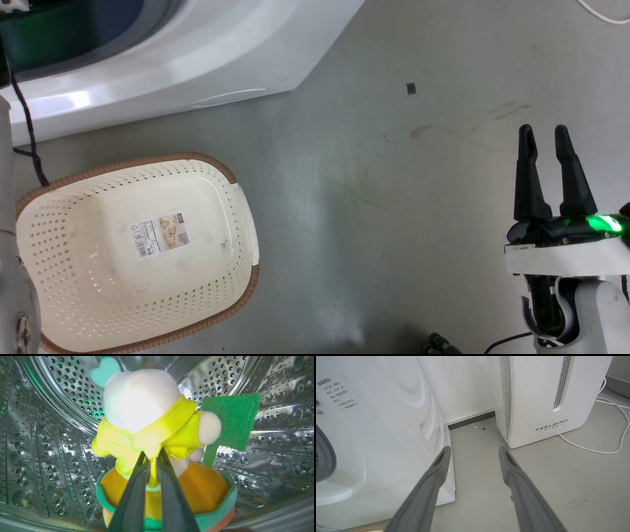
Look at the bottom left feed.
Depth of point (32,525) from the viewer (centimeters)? 9.7 cm
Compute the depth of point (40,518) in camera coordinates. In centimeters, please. 10.6 cm
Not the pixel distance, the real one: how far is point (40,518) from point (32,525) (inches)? 0.4 in
